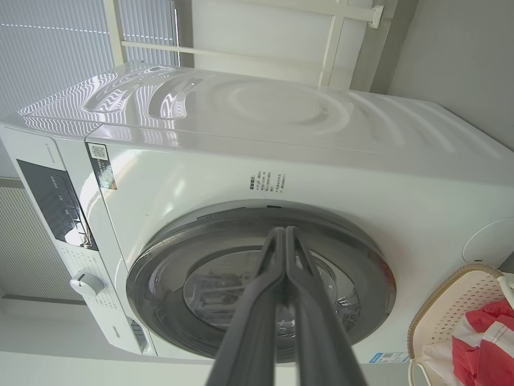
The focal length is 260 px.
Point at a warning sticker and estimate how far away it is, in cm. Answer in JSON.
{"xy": [266, 181], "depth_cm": 37.5}
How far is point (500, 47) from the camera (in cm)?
56.6
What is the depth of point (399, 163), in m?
0.39
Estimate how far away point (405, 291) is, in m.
0.53
